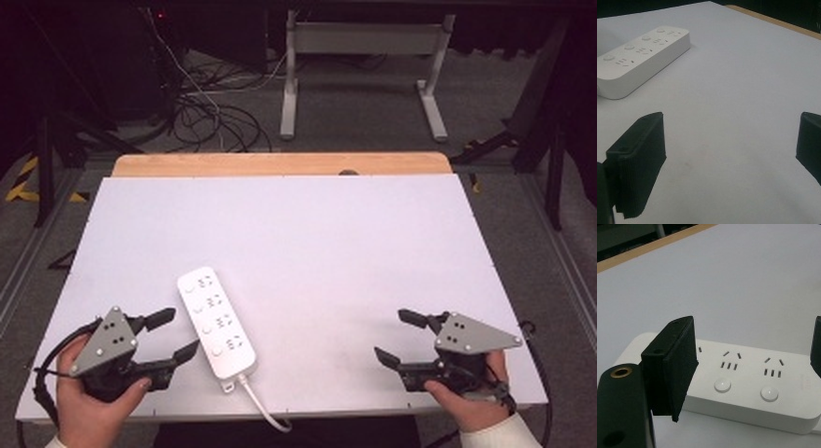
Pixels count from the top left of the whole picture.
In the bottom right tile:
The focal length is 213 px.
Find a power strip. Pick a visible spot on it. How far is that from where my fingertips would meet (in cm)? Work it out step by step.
Where the fingertips would meet: at (758, 345), depth ≈ 11.2 cm
Power strip: at (748, 387), depth ≈ 18.9 cm
Ahead = object depth - fingertip depth = 18.9 - 11.2 = 7.7 cm
Right of the fingertips ≈ -0.3 cm
Down from the fingertips ≈ 3.9 cm
Distance = sqrt(ahead^2 + right^2 + down^2) = sqrt(7.7^2 + (-0.3)^2 + 3.9^2) = 8.6 cm
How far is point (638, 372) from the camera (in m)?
0.073
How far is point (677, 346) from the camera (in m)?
0.083
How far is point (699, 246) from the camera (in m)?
0.495
